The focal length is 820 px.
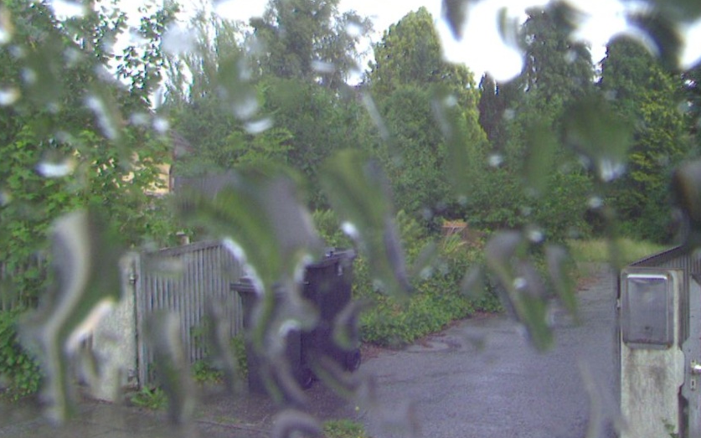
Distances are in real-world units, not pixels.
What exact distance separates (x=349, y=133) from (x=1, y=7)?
10.0m

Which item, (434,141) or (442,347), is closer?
(442,347)

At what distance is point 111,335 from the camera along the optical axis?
6.21 m

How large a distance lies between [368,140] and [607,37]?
1095 inches

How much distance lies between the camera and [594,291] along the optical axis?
1397 centimetres

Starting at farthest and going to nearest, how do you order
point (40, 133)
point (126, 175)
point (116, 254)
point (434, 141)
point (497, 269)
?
point (434, 141), point (497, 269), point (126, 175), point (40, 133), point (116, 254)

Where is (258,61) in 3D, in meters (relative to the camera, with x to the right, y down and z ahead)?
(-5.11, -8.44, 45.87)

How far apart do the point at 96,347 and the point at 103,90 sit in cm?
241

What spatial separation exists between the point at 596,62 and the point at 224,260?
36067 mm

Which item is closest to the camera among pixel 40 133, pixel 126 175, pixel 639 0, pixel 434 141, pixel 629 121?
pixel 639 0

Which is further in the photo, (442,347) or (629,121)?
(629,121)

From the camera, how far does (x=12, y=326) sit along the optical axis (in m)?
6.55

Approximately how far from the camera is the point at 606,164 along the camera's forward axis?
38900mm

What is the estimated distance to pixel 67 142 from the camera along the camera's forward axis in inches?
318

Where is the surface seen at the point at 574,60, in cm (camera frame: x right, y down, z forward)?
(1087, -736, 3928)

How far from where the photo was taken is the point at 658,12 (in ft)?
16.4

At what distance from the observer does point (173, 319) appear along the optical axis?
21.9ft

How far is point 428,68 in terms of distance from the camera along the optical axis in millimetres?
31051

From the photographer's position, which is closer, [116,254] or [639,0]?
[639,0]

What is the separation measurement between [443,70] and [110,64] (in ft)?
84.5

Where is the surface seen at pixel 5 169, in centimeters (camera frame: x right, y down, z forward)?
(-294, -41, 712)

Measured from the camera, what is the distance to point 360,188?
1428 cm

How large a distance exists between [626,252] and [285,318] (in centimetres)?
2245
